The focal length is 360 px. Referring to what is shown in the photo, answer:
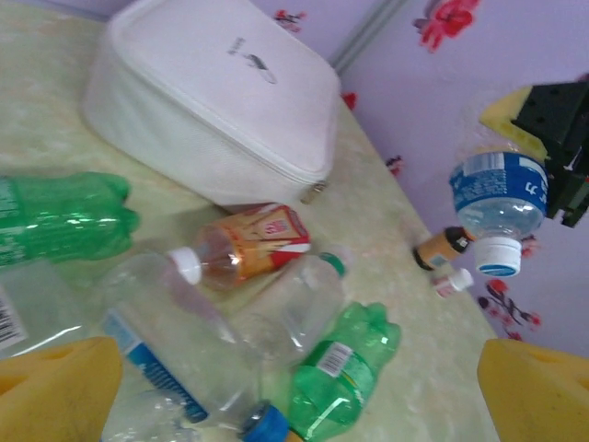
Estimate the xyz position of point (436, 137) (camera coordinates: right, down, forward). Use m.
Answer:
(0.263, -0.154, 0.667)

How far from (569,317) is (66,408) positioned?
70.4cm

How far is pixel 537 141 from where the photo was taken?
267mm

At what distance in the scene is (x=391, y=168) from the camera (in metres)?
0.738

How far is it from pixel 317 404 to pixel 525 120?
268 millimetres

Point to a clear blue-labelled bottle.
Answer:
(497,197)

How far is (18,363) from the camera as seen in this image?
0.074 meters

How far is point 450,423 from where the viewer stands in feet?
1.342

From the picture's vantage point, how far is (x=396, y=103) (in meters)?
0.708

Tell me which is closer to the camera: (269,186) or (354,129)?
(269,186)

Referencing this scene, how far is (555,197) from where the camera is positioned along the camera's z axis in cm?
28.9

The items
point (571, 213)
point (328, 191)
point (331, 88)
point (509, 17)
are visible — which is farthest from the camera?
point (509, 17)

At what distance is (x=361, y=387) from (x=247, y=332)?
3.98 inches

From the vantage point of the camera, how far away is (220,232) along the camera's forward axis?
0.937 ft

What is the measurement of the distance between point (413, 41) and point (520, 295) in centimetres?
49.0

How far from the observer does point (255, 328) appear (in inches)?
10.88

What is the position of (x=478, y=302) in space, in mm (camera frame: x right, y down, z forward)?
(337, 150, 659)

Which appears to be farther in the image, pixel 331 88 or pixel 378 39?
pixel 378 39
